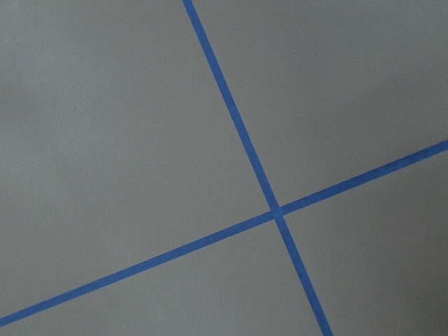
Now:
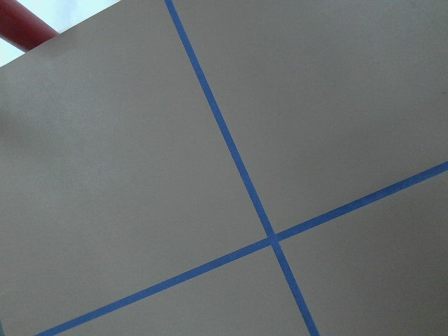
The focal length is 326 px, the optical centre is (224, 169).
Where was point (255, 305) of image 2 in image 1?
[255, 285]
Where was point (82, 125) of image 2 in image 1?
[56, 78]
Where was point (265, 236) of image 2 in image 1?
[268, 210]
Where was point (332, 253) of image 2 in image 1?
[344, 228]
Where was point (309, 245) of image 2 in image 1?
[318, 219]
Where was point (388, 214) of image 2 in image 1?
[408, 186]
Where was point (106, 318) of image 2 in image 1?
[87, 298]
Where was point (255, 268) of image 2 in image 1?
[255, 244]
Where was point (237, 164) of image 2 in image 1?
[237, 126]
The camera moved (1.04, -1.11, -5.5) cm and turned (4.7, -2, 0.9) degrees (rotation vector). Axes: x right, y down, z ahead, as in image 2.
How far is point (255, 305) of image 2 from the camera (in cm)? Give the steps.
Same point in image 1: (255, 285)
Lens distortion: small
With the camera's turn undone = (255, 285) rotated by (-4.7, 2, -0.9) degrees = (270, 316)
Disparity in x = 270 − 255 = 15 px
Pixels from centre = 270 − 224 = 46 px
Depth = (focal length × move right − pixels from centre × move ahead) ÷ disparity = (326 × 1.04 − 46 × (-5.5)) ÷ 15 = (339.04 − (-253)) ÷ 15 = 592.04 ÷ 15 = 39.5 cm
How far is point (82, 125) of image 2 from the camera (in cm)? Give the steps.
Same point in image 1: (56, 78)
Lens distortion: small
With the camera's turn undone = (56, 78) rotated by (-4.7, 2, -0.9) degrees = (72, 110)
Disparity in y = 110 − 125 = -15 px
Pixels from centre = 110 − 169 = -59 px
Depth = (focal length × move down − pixels from centre × move ahead) ÷ disparity = (326 × (-1.11) − (-59) × (-5.5)) ÷ (-15) = (-361.86 − 324.5) ÷ (-15) = -686.36 ÷ (-15) = 45.8 cm
